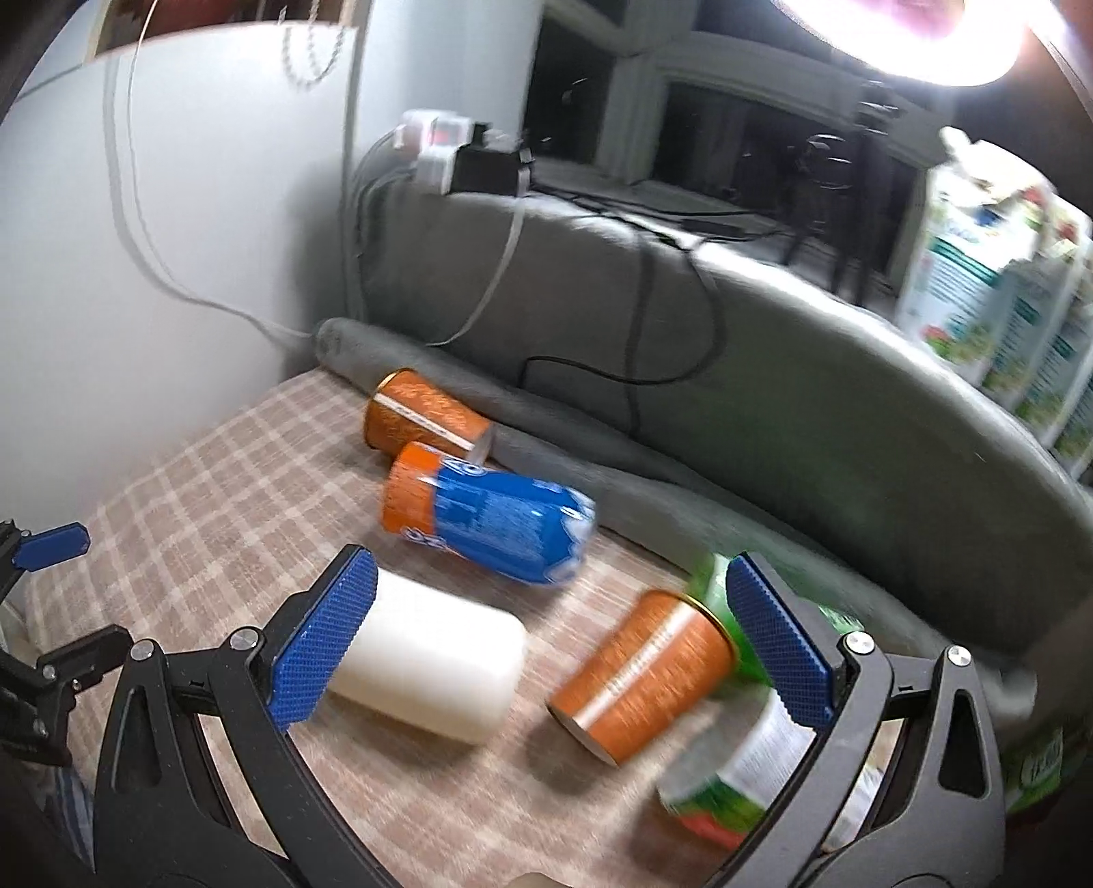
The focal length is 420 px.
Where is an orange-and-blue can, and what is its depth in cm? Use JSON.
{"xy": [485, 518], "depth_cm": 23.0}
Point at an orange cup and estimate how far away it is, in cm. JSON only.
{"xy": [642, 675], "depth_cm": 16.5}
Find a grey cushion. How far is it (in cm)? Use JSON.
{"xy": [785, 382], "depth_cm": 23.1}
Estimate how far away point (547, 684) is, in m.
0.21
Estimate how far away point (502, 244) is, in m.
0.30
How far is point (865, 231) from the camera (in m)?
0.23
